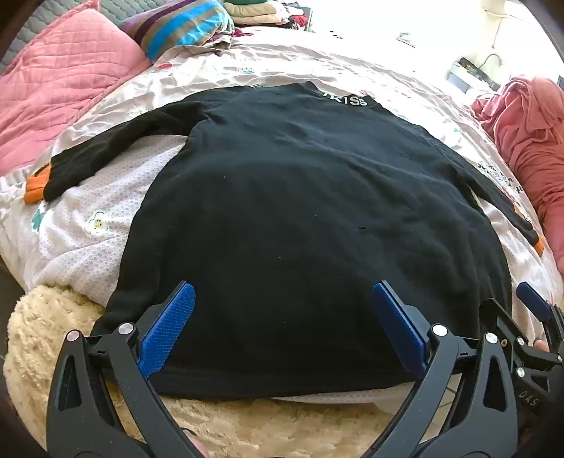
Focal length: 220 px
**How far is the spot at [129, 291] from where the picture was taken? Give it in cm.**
about 11.7 cm

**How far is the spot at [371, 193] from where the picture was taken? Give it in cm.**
about 20.1 cm

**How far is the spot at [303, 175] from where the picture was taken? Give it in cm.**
about 19.4 cm

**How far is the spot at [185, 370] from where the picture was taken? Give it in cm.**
about 10.6 cm

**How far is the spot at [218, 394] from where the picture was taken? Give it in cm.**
about 10.3 cm

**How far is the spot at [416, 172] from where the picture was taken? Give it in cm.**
about 25.7 cm

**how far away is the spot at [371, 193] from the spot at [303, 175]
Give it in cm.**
about 7.0 cm

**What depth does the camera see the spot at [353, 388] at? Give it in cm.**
about 11.6 cm

